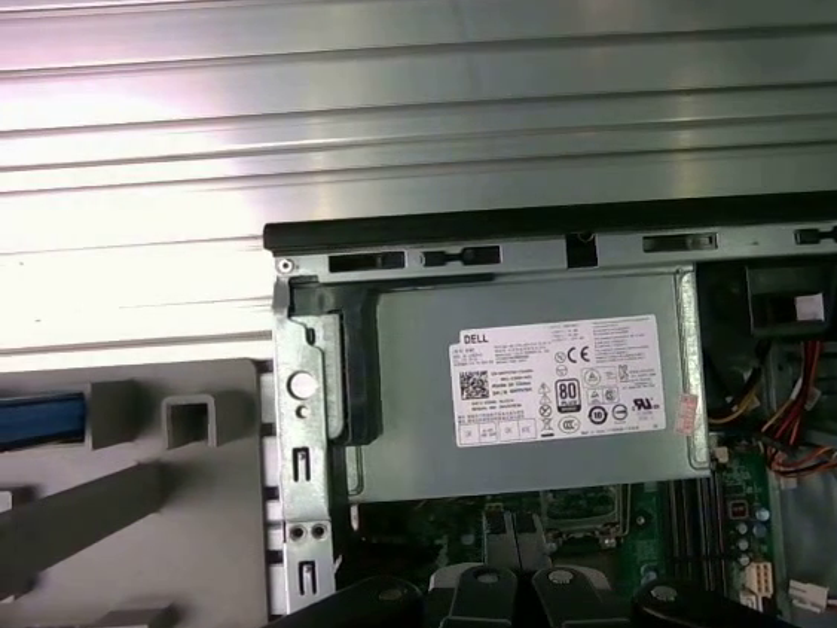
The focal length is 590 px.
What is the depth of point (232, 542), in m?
0.36
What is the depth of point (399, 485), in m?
0.21
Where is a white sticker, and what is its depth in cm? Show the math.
Pixel: (583, 378)
Edge pixels: (453, 389), (661, 372)
Apparent size = sqrt((661 - 453)**2 + (389 - 372)**2) = 209 px
Physical size ~ 7.7 cm
Depth = focal length * physical size / apparent size = 590 * 7.7 / 209 = 21.7 cm
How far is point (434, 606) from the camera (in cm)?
10.7
